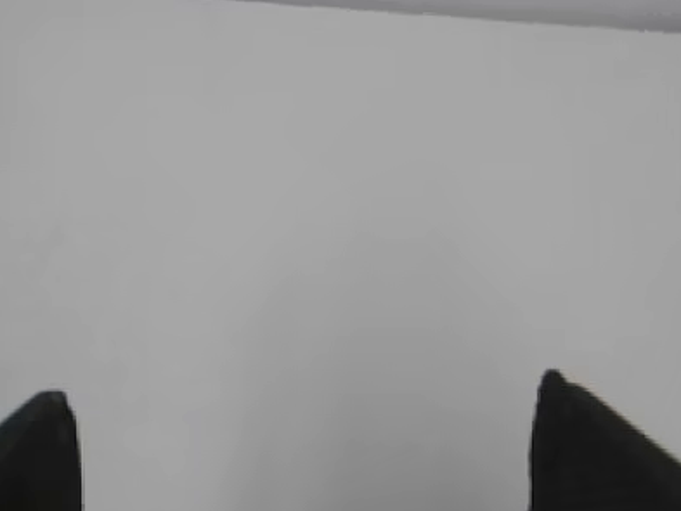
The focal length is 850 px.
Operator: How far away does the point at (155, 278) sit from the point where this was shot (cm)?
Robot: 39
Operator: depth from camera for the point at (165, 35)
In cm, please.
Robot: 51
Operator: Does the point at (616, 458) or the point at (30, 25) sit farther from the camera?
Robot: point at (30, 25)
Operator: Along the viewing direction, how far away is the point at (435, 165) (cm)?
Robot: 45
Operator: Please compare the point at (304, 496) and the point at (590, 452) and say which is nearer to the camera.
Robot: point at (590, 452)
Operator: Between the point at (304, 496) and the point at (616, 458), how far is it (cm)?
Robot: 24
